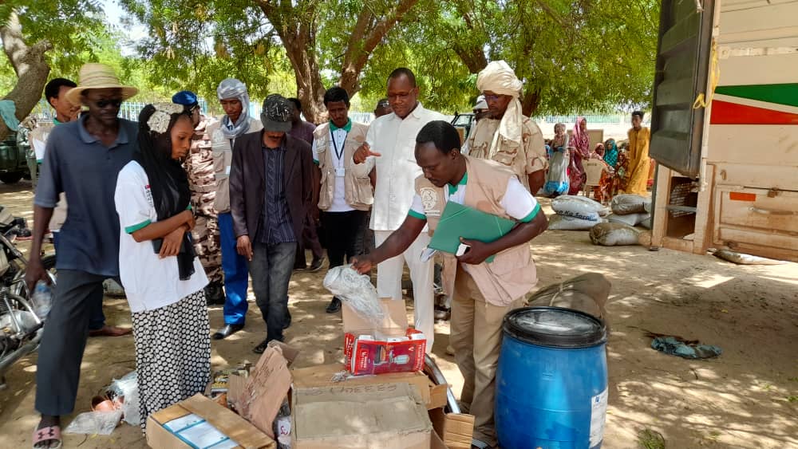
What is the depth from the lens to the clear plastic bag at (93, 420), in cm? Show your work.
Opposite edges: (67, 426), (119, 422)
Real size across the view ~ 29.6 cm
Apparent size = sqrt((119 - 67)**2 + (426 - 422)**2) = 52 px
Focal length ~ 600 px
Distance = focal length * real size / apparent size = 600 * 29.6 / 52 = 341.5 cm
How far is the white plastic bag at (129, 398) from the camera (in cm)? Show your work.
Opposite edges: (127, 373), (135, 426)
Real size across the view ~ 30.8 cm
Apparent size = sqrt((135 - 127)**2 + (426 - 373)**2) = 54 px
Distance = focal length * real size / apparent size = 600 * 30.8 / 54 = 342.2 cm
